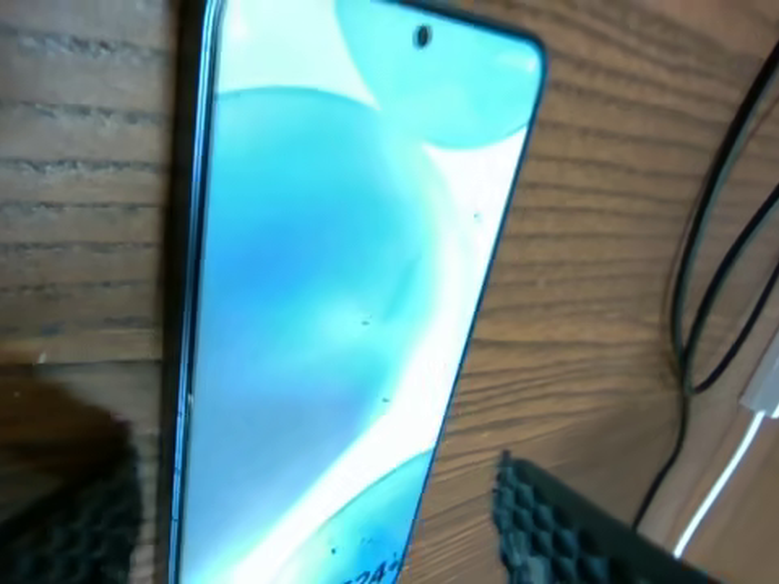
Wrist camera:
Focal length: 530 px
How far must I translate sideways so my jaws align with the phone at 359,99 (millimetres)? Return JSON. Use signs: + is left. Answer: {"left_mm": -7}
What advance is still needed to bring the fingertips level with the phone at 359,99 (millimetres)? Return JSON. Answer: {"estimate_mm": 18}
In the wrist camera image, does the gripper need to move up or down to point straight at the phone at 359,99? Return JSON. Answer: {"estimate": "up"}
